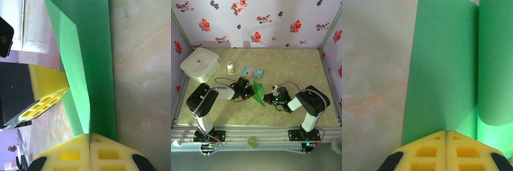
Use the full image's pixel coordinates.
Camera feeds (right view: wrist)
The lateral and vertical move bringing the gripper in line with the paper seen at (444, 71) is 0.1 cm to the left and 4.0 cm up.
